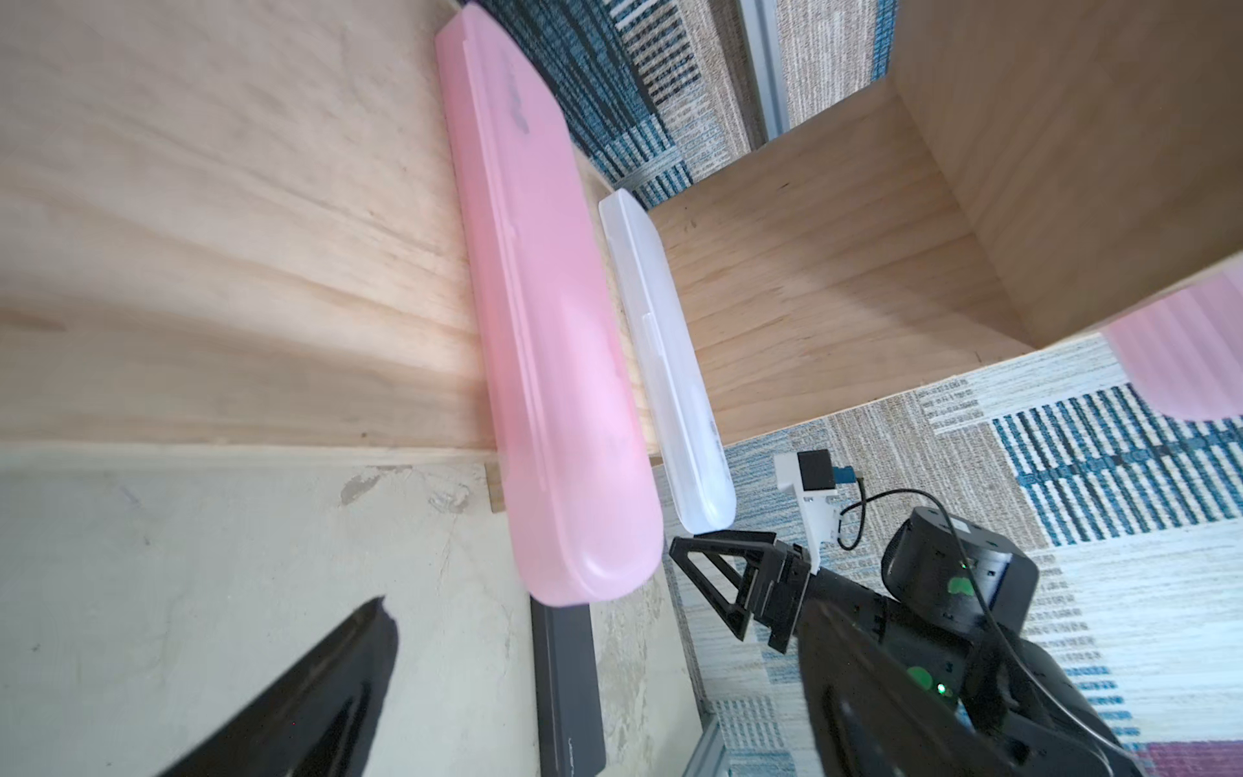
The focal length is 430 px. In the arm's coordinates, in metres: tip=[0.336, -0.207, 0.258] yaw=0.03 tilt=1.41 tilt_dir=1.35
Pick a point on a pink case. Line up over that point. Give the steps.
Pink case: pixel (576, 471)
Spot straight below the gripper: (133, 736)
Offset right in the picture: about -0.002 m
Offset up in the picture: about 0.040 m
Picture right, in the arm's axes = (cos(yaw), sin(yaw)) = (cos(0.03), sin(0.03)) = (1.000, 0.030)
Picture up, in the arm's axes = (-sin(yaw), cos(yaw)) = (-0.030, 1.000)
Move = offset right * picture right + offset up * picture up = -0.002 * (1.000, 0.030) + 0.040 * (-0.030, 1.000) = (-0.003, 0.040) m
Goal = tip + move = (0.336, -0.207) + (-0.003, 0.040) = (0.333, -0.167) m
Distance to move = sqrt((-0.003)^2 + 0.040^2) = 0.040 m
Lined up before moving (within 0.02 m)? 0.040 >= 0.02, so no
